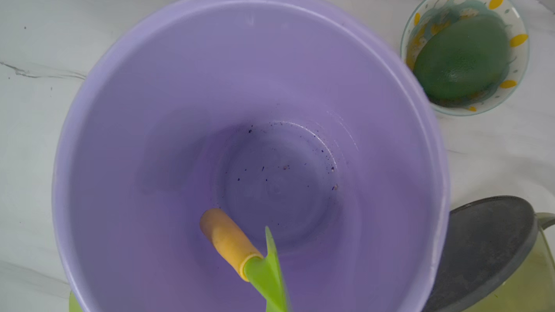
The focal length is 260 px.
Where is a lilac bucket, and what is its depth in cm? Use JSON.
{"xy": [312, 151], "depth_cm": 25.5}
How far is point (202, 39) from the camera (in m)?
0.146
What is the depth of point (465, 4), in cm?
25.4
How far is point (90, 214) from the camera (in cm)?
15.1
